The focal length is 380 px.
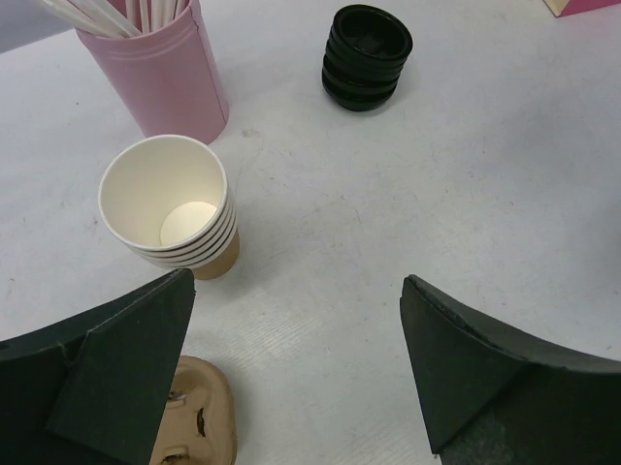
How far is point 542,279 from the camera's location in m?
0.385

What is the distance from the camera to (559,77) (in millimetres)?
475

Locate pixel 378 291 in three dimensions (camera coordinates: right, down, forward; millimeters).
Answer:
(70, 54, 380)

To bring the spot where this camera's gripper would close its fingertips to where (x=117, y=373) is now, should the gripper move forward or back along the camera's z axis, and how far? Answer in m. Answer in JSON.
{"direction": "back", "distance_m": 0.057}

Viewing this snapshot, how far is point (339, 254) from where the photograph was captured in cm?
39.3

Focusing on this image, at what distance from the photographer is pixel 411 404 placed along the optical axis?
344 millimetres

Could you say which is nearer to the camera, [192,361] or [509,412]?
[509,412]

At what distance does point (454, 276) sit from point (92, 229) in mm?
379

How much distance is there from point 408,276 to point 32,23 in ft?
1.994

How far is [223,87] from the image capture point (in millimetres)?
466

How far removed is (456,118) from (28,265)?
49.7 centimetres

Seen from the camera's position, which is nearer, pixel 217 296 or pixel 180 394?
pixel 180 394

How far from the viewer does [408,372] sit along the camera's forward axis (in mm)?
354

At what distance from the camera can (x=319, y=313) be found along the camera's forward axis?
14.65 inches

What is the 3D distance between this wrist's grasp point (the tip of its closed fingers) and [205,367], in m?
0.180

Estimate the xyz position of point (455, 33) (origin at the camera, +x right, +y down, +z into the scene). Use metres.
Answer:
(0.194, -0.269, 0.499)

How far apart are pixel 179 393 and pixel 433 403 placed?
0.269m

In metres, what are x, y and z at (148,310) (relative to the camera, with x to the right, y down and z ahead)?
(-0.046, 0.021, 0.109)

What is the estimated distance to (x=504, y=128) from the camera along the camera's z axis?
0.448 m

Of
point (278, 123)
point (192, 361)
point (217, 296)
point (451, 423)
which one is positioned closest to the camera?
point (451, 423)

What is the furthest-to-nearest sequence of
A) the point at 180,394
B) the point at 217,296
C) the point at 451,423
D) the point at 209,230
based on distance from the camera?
the point at 217,296
the point at 180,394
the point at 209,230
the point at 451,423

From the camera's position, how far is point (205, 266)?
1.027 feet

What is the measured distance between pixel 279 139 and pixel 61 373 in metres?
0.394

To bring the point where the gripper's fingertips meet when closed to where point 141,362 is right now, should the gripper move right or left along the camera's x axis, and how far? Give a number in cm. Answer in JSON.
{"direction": "left", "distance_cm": 4.1}

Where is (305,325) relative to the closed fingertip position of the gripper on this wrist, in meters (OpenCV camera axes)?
(0.002, 0.068, 0.219)

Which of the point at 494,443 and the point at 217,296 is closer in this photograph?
the point at 494,443
